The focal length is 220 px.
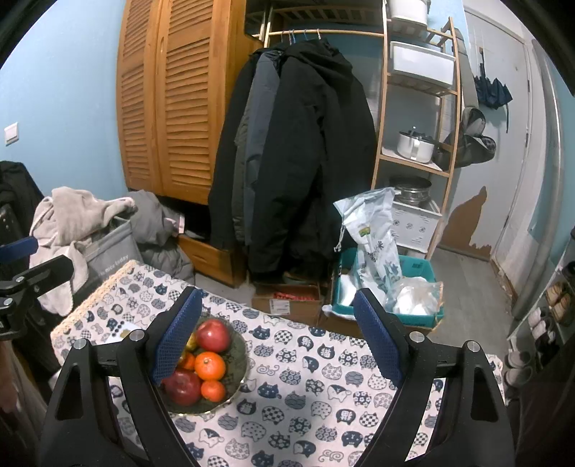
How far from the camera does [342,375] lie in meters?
0.370

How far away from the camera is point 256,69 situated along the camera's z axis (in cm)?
55.2

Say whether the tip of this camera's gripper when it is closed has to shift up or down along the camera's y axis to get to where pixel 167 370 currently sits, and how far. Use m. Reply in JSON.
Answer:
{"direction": "down", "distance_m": 0.018}

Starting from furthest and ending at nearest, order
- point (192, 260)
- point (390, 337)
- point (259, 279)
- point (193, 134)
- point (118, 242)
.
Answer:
point (192, 260) → point (259, 279) → point (193, 134) → point (118, 242) → point (390, 337)

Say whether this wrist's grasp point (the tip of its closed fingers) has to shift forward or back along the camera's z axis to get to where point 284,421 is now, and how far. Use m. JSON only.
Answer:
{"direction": "forward", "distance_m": 0.152}

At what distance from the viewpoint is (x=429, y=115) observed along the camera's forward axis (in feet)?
2.415

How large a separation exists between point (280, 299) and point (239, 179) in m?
0.466

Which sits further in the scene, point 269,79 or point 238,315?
point 269,79

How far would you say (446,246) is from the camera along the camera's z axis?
4.586 ft

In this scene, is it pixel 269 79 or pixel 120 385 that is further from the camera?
pixel 269 79

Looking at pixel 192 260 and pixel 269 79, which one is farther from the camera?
pixel 192 260

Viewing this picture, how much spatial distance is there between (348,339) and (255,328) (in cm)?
21.0

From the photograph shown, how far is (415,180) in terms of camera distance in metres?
0.798

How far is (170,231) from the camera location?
93.5cm

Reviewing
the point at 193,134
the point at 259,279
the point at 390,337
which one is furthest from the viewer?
the point at 259,279

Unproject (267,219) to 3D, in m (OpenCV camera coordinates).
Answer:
(-0.029, -0.038, 0.629)

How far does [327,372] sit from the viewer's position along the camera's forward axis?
1.239ft

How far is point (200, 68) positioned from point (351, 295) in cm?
92.0

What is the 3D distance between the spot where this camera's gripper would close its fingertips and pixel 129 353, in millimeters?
90

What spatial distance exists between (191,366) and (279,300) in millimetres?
498

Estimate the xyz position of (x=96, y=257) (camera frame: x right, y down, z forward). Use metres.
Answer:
(-0.555, 0.077, 0.510)

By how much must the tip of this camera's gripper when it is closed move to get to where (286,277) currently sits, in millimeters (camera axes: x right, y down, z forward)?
(40, 168, 868)

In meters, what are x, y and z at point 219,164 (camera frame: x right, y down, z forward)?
(-0.192, -0.224, 0.688)

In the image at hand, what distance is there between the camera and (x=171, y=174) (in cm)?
87.7

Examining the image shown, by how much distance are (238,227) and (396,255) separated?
54.6 cm

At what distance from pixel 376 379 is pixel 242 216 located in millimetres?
597

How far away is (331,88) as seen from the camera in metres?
0.573
